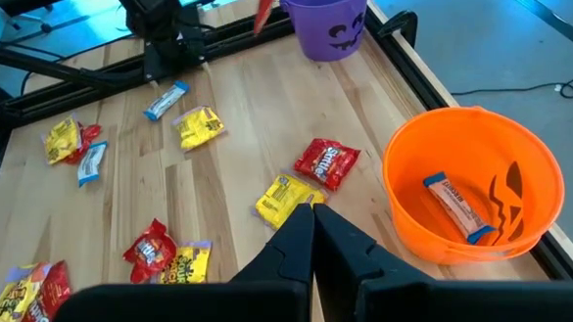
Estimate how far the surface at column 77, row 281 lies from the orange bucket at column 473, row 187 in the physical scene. 52.4 centimetres.
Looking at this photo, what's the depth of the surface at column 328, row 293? 8.2 centimetres.
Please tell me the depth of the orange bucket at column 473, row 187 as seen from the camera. 37.7 centimetres.
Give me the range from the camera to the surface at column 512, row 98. 145.4 centimetres.
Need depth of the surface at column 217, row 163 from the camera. 48.8 centimetres.
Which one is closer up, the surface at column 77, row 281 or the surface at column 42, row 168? The surface at column 77, row 281.
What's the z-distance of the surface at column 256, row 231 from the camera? 41.6 centimetres.
